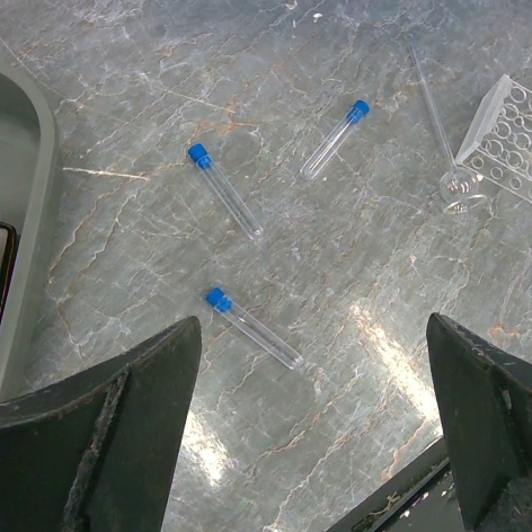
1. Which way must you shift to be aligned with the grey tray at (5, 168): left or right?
Going by the photo, left.
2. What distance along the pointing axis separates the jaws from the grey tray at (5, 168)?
Around 185 millimetres forward.
